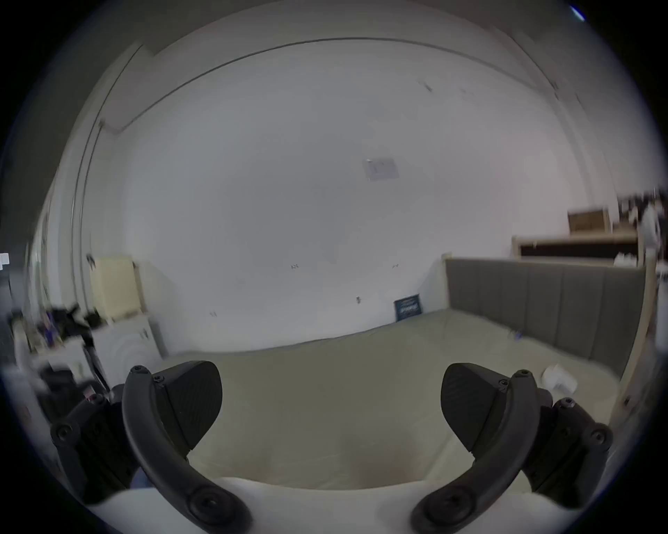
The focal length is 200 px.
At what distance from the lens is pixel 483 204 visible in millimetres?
1234

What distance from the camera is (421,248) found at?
121.1 cm

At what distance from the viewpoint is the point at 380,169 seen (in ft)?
3.874

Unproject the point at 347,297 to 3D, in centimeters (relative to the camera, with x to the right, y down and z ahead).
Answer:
(8.2, 18.4, 119.1)

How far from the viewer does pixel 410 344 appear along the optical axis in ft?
2.764

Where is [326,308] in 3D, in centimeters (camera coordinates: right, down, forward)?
(-4.8, 25.0, 118.4)

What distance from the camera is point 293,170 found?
1155mm

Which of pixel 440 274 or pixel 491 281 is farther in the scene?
pixel 440 274

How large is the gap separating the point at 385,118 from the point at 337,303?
1.363 m

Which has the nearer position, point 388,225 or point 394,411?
point 394,411

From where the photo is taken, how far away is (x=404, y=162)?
1.185 m

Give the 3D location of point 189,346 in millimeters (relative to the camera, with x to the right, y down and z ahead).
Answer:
(-1066, 585, 1128)

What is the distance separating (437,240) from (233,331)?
4.883 ft

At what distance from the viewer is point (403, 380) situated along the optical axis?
1.935ft

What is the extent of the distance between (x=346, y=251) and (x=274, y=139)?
36.51 inches

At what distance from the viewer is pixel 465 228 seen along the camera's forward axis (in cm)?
123.2

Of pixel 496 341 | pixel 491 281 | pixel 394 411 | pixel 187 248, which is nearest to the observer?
pixel 394 411

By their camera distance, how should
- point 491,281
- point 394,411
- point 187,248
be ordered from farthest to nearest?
point 187,248
point 491,281
point 394,411

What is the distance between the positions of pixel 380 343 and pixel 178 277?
4.553ft

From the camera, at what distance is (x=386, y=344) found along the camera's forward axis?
2.975 feet

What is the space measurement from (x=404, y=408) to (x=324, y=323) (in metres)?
0.778

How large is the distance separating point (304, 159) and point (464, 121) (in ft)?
4.898

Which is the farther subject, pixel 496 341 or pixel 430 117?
pixel 430 117
